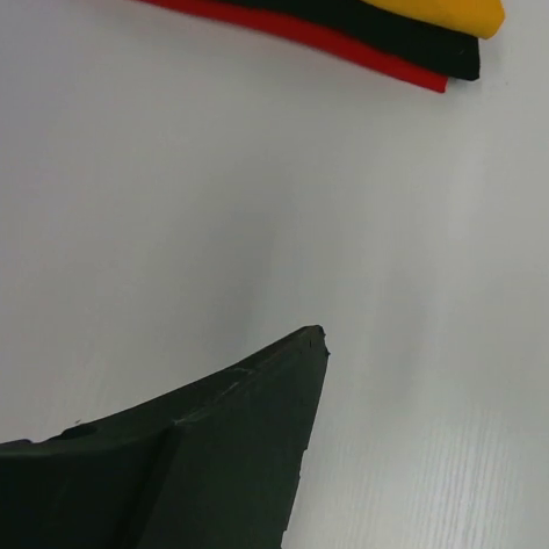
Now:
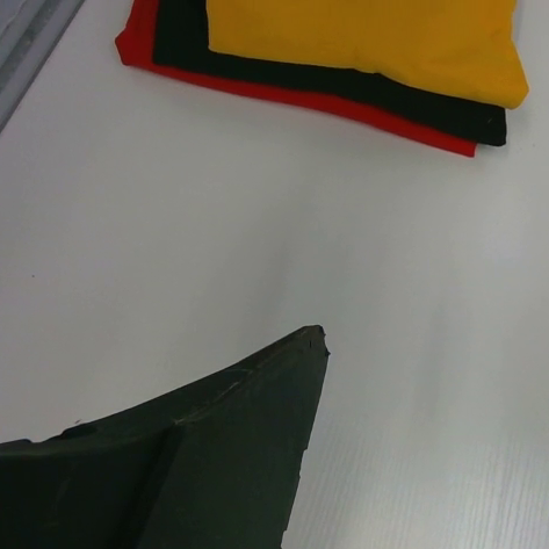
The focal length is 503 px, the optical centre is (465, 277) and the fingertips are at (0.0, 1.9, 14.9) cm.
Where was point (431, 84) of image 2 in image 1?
[400, 6]
